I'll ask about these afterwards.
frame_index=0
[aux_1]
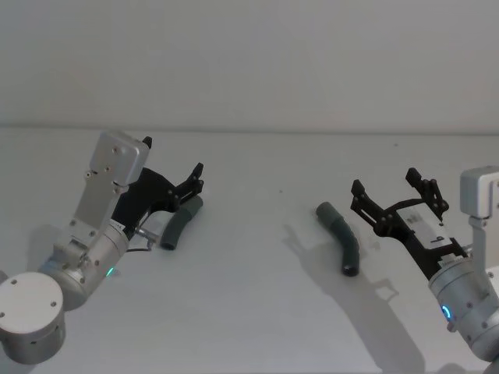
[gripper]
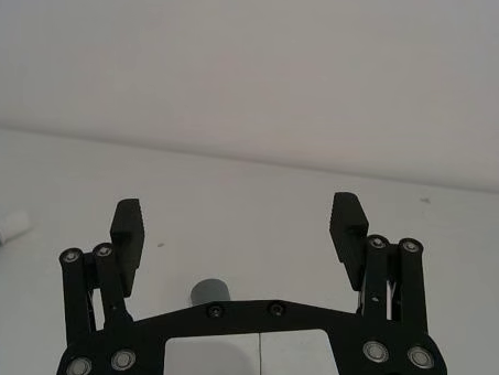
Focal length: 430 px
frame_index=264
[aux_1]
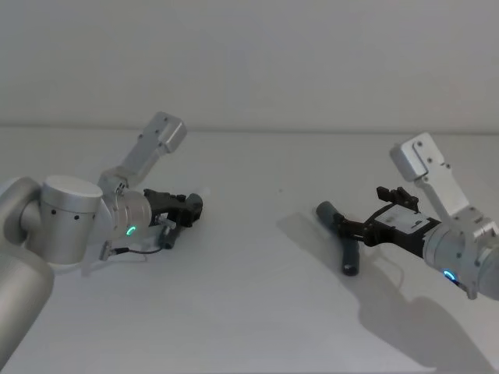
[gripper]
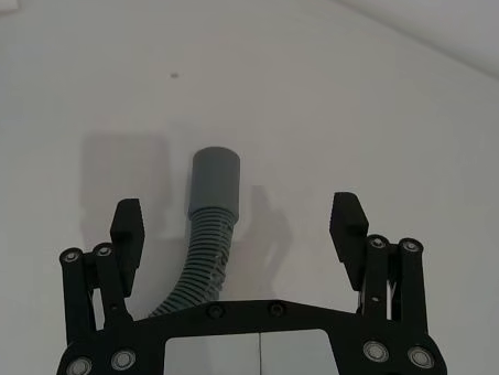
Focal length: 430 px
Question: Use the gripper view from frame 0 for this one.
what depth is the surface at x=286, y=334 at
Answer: About 4.6 inches.

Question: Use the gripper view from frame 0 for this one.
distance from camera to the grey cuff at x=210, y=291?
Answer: About 11.8 inches.

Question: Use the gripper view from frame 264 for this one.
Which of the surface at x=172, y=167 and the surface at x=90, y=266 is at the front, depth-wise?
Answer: The surface at x=90, y=266.

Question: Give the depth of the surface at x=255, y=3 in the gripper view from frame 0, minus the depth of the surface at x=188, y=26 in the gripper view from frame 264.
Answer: 2.8 inches.

